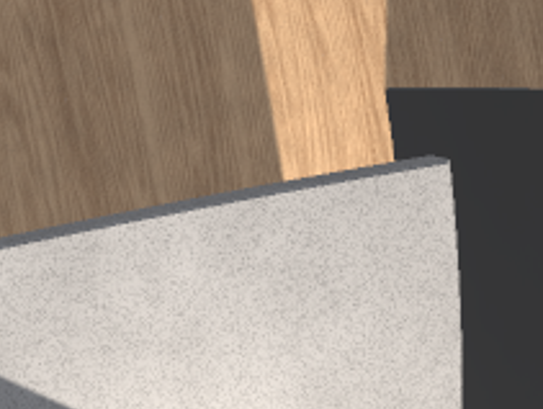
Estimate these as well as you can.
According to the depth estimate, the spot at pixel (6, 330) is 13.6 inches from the camera.
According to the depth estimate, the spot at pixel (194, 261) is 14.4 inches from the camera.
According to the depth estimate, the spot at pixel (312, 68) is 42.6 inches from the camera.
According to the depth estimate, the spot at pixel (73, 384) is 14.1 inches from the camera.
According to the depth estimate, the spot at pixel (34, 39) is 38.4 inches from the camera.
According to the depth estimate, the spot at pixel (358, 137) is 44.0 inches from the camera.
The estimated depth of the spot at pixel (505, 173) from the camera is 31.6 inches.
